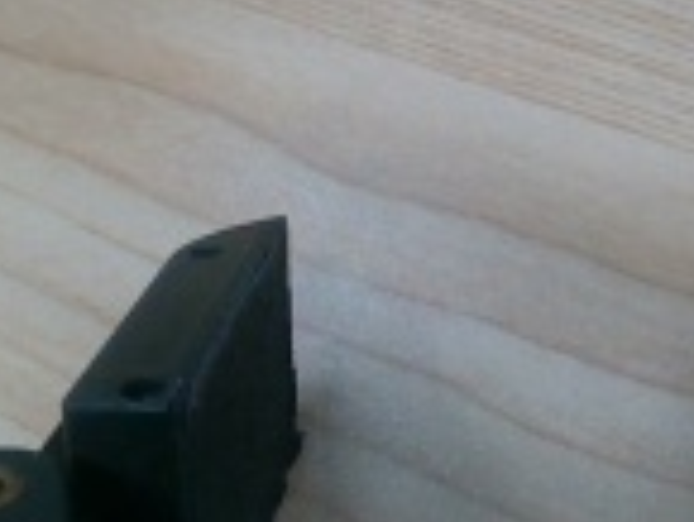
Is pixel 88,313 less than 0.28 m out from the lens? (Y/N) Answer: Y.
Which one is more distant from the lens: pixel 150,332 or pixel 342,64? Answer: Pixel 342,64.
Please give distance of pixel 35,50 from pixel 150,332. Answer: 0.078 m.
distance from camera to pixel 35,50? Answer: 0.142 m.
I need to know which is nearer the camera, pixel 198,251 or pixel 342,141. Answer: Pixel 198,251.
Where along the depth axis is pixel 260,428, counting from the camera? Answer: 0.084 m.
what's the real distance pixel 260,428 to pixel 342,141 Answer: 0.054 m.
